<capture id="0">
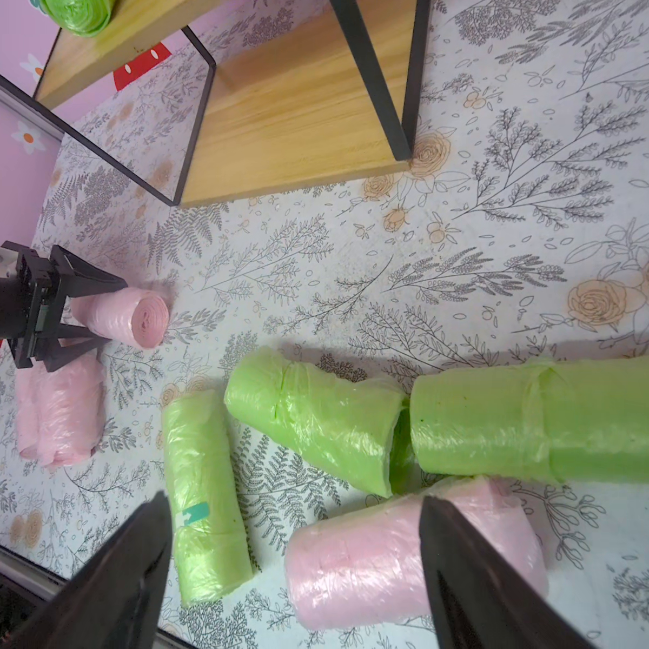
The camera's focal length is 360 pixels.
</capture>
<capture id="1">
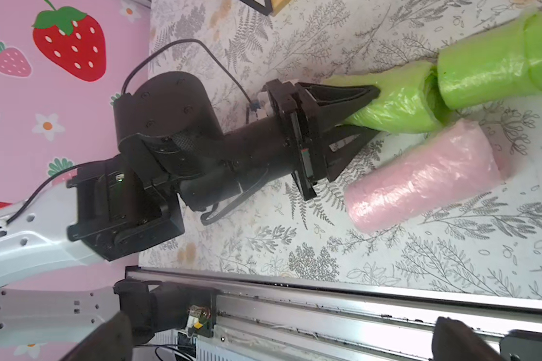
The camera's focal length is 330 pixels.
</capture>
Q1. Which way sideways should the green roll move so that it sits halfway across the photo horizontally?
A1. Left

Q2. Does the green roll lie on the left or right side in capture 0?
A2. Left

